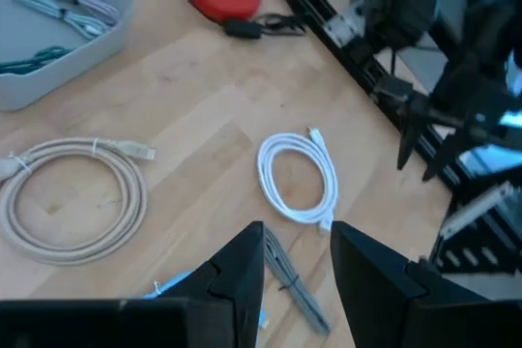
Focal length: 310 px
(1) Could you tell me how far to the left or right the small white bin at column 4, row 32 is from the fingers, in cm?
Solution: 31.2cm to the left
(2) Using the camera on the wrist, should the hand be nudged up or down to point right at the small white bin?
Solution: up
(3) The small white bin — how far ahead of the fingertips along the approach axis, in cm?
Solution: around 29.2cm
